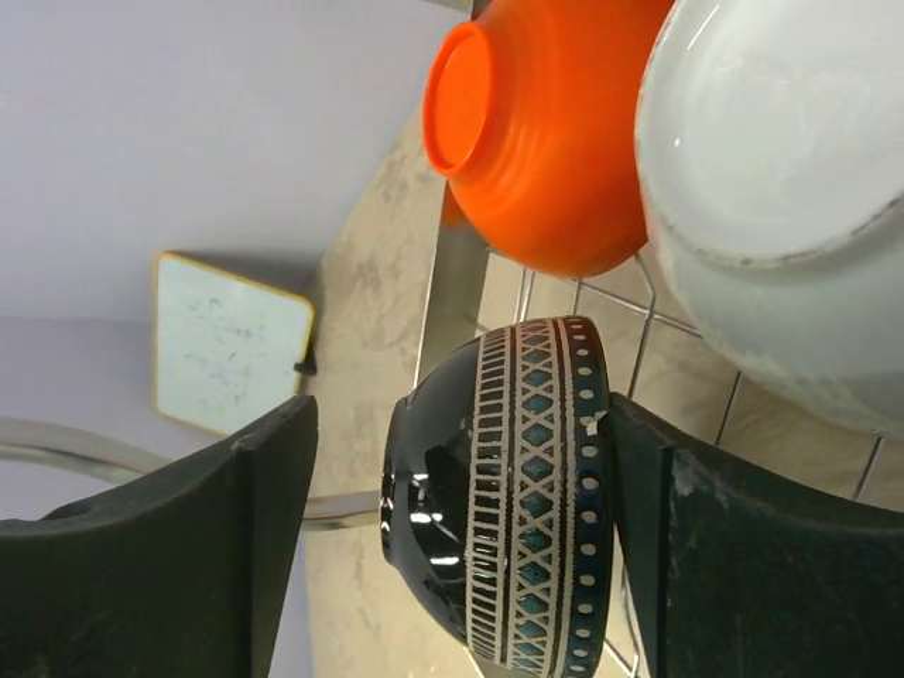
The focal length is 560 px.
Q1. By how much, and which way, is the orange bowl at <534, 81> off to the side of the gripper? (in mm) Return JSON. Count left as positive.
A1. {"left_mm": -23}

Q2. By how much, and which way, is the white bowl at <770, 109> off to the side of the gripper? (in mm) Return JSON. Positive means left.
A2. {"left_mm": -45}

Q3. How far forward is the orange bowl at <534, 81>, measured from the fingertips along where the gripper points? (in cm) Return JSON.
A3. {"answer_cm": 8}

